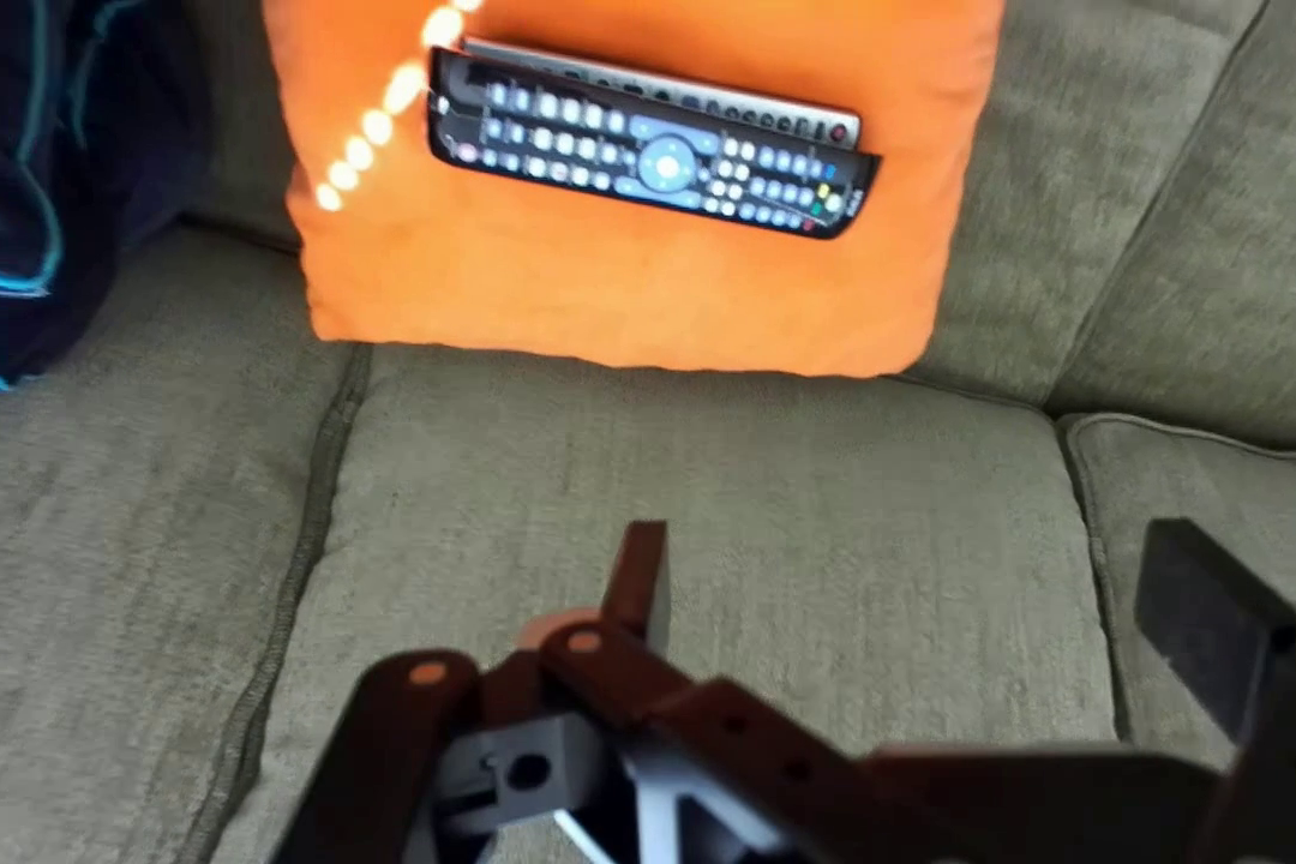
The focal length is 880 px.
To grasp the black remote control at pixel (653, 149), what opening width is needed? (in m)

Just about 0.045 m.

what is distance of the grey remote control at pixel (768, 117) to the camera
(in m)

I'd say 0.416 m.

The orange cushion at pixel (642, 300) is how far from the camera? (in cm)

Maybe 47.9 cm.

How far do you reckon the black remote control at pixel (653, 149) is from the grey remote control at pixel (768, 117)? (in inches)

That's roughly 2.5 in.

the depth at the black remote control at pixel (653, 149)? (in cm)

Approximately 38.9 cm.

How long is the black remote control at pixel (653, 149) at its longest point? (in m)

Roughly 0.203 m.

